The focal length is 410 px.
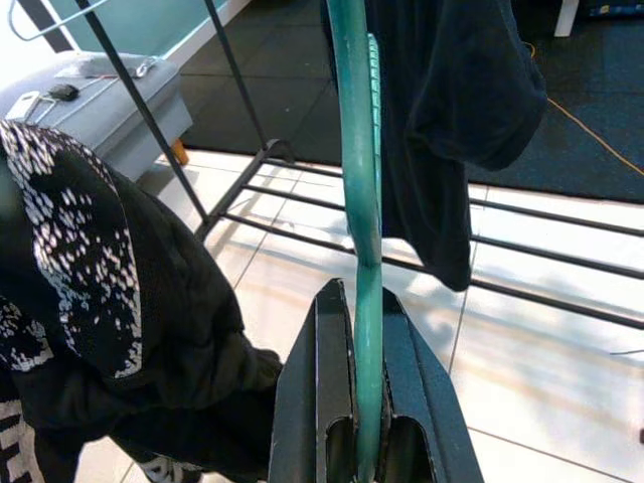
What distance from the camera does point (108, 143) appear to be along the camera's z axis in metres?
1.045

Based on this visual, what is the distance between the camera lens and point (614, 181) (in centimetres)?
104.3

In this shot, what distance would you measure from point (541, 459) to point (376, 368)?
2.643 feet

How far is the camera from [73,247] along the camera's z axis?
20.2 cm

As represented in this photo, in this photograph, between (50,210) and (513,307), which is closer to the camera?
(50,210)

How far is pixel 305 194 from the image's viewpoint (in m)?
1.237

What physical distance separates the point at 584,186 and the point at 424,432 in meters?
1.199

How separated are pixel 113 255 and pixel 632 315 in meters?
0.968

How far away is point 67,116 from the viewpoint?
103.1 centimetres

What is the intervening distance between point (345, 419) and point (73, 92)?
1280mm

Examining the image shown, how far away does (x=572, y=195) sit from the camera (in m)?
1.050

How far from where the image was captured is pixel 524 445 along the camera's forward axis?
27.89 inches

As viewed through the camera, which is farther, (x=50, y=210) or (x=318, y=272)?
(x=318, y=272)

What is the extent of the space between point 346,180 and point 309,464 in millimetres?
61

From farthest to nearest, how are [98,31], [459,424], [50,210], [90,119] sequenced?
[90,119]
[98,31]
[50,210]
[459,424]

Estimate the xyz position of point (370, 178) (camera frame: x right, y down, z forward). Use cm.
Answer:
(0.8, -0.9, 6.6)

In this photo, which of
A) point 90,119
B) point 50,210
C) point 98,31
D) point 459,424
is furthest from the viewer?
point 90,119

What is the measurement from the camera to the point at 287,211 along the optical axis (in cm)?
119.6

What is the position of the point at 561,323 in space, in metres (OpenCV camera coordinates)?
(0.495, 0.180, 0.837)

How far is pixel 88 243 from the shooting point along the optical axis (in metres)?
0.204

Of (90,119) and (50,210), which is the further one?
(90,119)

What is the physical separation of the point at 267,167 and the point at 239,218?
33.9 centimetres

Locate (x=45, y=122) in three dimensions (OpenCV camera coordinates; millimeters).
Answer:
(-701, -289, 1025)
